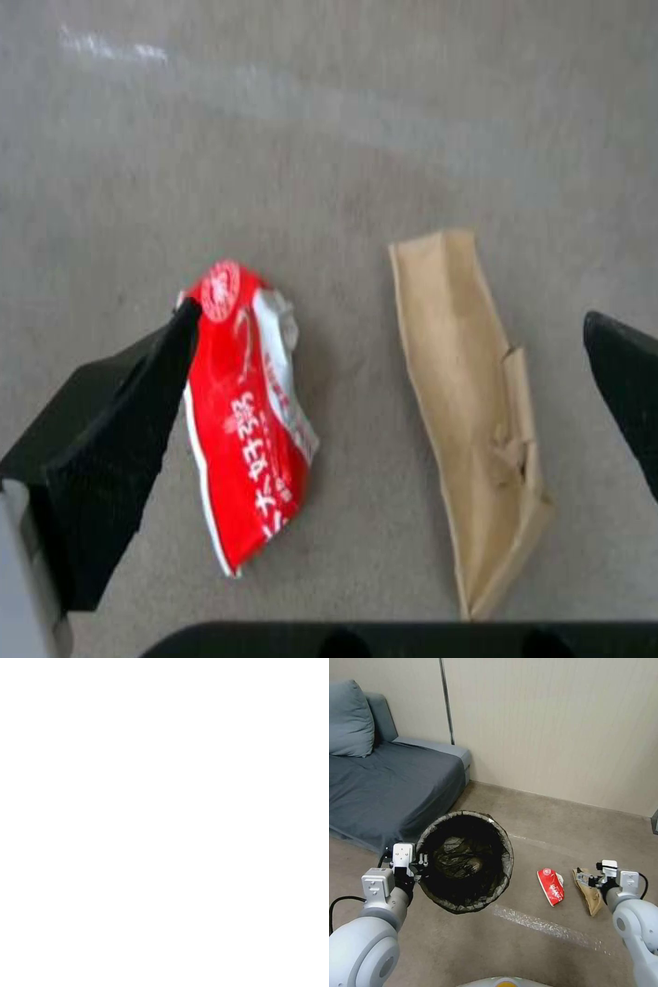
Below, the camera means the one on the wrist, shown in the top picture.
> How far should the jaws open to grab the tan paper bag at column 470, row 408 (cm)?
Around 6.9 centimeters across.
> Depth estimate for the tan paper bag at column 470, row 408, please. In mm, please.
Looks like 308 millimeters.
